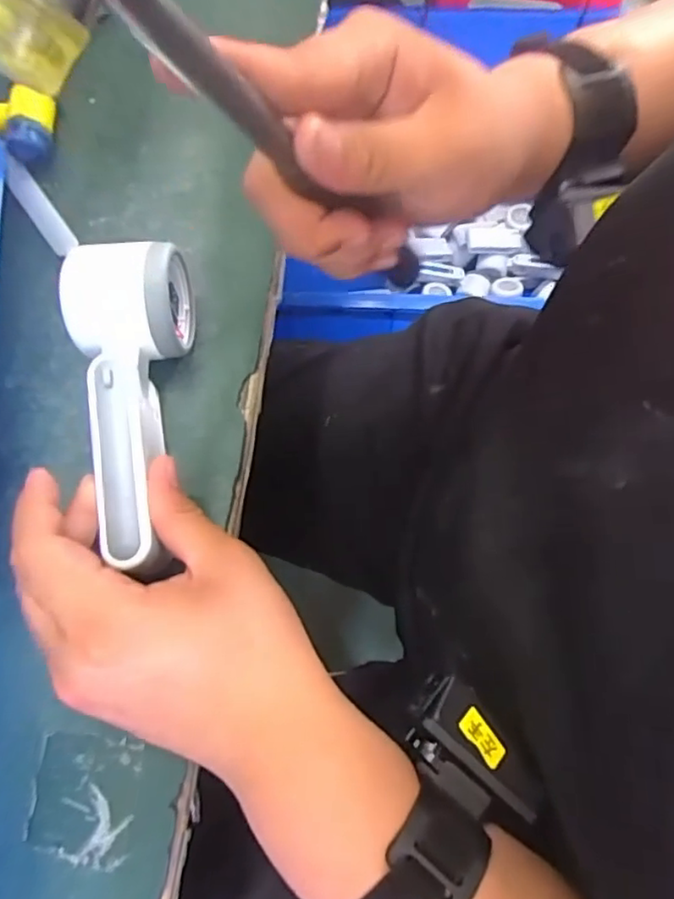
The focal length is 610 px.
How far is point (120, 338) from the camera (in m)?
0.285
